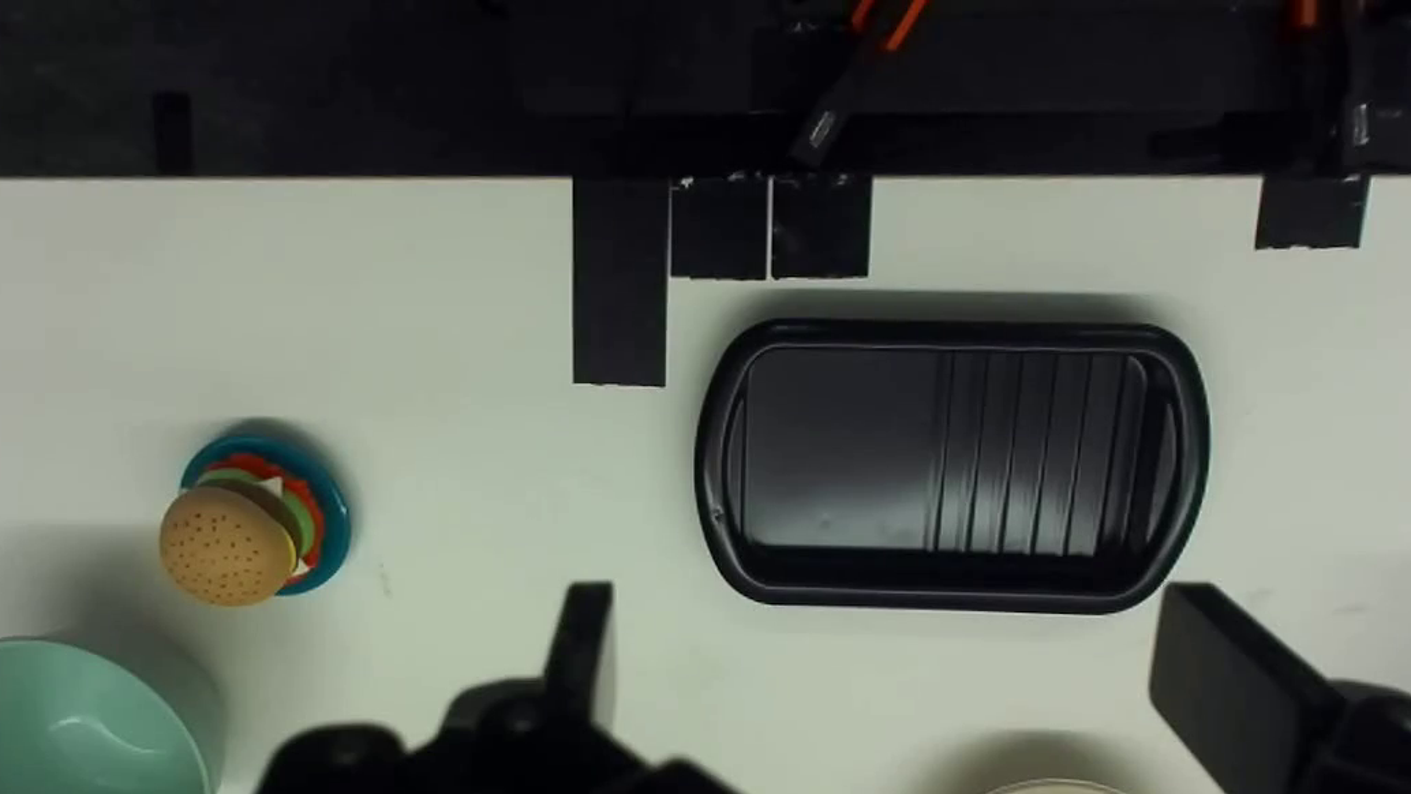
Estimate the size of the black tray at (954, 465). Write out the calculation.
True size ≈ 26.1 cm
Opposite edges: (696, 463), (1205, 470)
Size in the image = sqrt((1205 - 696)^2 + (470 - 463)^2) = 509 px
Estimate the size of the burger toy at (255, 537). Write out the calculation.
True size ≈ 9.2 cm
Opposite edges: (255, 435), (255, 602)
Size in the image = 602 - 435 = 167 px
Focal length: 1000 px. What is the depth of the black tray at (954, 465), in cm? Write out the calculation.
Depth = focal length * true size / size in the image = 1000 * 26.1 / 509 = 51.3 cm
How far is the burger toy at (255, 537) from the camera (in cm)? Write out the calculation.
Depth = focal length * true size / size in the image = 1000 * 9.2 / 167 = 55.1 cm
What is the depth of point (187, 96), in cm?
126.9
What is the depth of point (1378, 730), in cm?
11.2
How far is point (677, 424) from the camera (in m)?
0.545
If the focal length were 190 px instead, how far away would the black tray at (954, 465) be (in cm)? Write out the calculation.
Depth = focal length * true size / size in the image = 190 * 26.1 / 509 = 9.7 cm
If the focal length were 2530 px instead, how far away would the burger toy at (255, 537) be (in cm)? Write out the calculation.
Depth = focal length * true size / size in the image = 2530 * 9.2 / 167 = 139.4 cm
